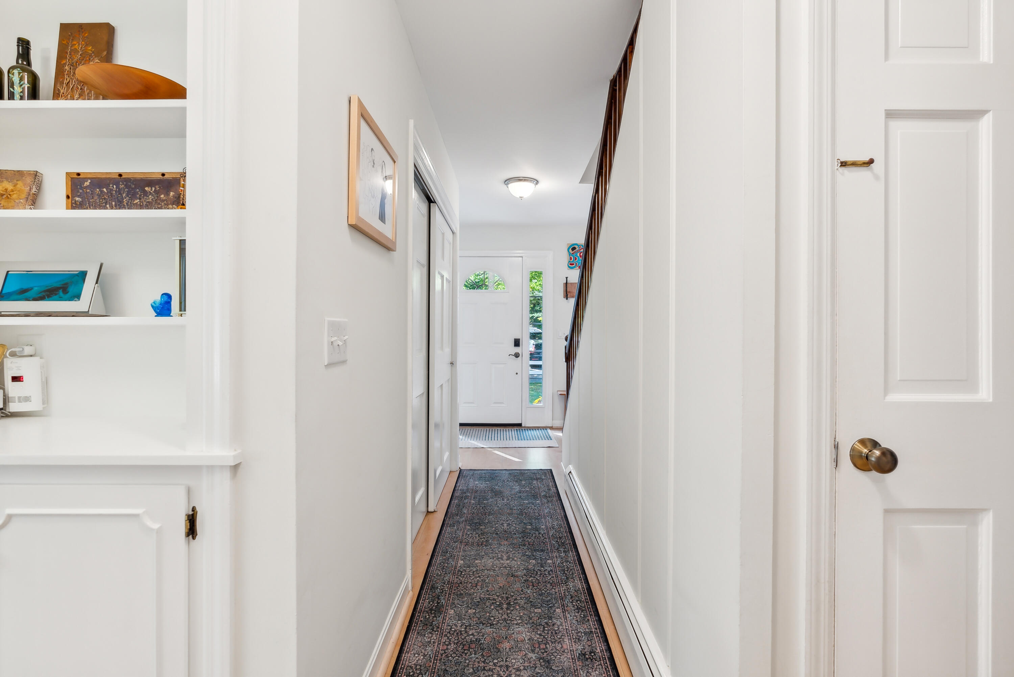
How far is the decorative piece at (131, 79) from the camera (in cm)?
127.5
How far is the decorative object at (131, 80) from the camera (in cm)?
127.5
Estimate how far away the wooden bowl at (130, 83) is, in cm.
127.5
